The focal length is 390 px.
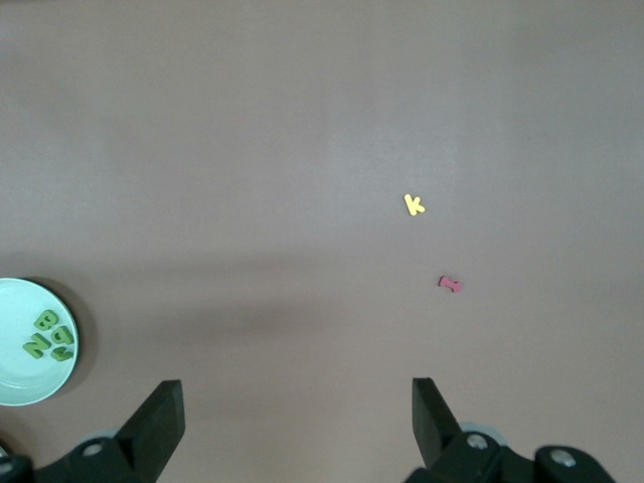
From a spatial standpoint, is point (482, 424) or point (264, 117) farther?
point (482, 424)

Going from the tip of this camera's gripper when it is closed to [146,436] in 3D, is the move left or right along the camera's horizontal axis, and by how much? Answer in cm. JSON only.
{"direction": "left", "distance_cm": 4.3}

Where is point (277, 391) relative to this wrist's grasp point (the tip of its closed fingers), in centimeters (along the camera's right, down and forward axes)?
(-6.5, 17.9, 45.9)

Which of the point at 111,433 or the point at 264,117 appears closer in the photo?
the point at 264,117

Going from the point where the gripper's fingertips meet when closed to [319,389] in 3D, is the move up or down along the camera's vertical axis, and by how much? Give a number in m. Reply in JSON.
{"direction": "down", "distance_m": 0.175}

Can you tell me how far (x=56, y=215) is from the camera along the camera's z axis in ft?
1.961

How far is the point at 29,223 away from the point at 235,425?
45.3 cm

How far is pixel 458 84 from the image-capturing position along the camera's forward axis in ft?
1.909

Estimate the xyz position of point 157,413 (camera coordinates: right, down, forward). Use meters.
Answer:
(-0.054, 0.055, 0.126)

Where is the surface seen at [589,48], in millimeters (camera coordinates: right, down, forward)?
(397, -291, 578)

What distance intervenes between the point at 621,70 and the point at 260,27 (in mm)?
546

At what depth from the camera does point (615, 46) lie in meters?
0.578

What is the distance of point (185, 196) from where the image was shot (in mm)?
596

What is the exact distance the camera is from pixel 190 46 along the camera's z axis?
1.891ft

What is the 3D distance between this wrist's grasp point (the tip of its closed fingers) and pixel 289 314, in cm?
45.3

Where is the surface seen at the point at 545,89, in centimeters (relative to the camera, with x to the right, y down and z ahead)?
(33.5, -23.3, 58.3)

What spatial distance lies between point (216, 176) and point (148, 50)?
0.212 meters

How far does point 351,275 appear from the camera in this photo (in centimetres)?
60.7

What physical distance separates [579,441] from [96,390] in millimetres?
789

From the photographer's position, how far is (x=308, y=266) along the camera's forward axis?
0.605 m

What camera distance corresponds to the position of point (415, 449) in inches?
24.87

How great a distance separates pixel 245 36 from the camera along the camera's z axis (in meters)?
0.576

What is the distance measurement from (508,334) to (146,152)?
63.2 cm

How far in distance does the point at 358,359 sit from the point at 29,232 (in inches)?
21.70

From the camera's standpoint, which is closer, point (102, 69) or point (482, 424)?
point (102, 69)
